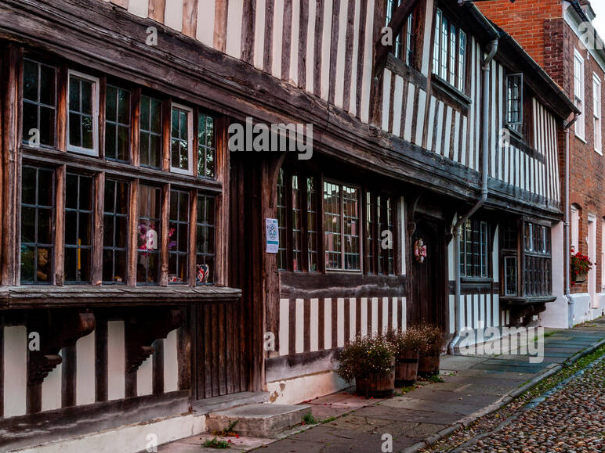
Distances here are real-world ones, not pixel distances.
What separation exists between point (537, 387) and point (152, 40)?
7.12 m

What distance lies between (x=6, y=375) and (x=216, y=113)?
281cm

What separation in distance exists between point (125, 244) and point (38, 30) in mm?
1580

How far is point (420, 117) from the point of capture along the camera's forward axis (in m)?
12.0

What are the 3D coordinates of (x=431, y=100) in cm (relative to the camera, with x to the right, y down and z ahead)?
(177, -173, 1239)

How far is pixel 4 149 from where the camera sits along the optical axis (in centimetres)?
493

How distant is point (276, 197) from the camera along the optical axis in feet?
28.5

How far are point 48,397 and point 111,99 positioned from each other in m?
1.96

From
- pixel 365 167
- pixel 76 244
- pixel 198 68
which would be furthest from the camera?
pixel 365 167

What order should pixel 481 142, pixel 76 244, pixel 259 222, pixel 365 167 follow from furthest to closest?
pixel 481 142 → pixel 365 167 → pixel 259 222 → pixel 76 244

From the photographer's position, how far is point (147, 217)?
6.31 metres

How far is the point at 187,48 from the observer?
6.73m

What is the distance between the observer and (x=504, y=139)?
16311 millimetres

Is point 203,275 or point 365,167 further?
point 365,167

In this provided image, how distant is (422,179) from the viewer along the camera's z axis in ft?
39.1

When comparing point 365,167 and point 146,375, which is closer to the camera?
point 146,375

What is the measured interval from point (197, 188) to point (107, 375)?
5.06 ft

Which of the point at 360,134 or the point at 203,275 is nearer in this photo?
the point at 203,275

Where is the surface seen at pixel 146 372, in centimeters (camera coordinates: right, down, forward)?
(-117, 109, 679)

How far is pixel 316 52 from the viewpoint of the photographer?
897 cm

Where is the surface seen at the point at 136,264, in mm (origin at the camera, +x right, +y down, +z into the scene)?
(-1123, 259, 6114)

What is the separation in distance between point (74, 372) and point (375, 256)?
6101 millimetres

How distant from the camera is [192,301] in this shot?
6.63 m
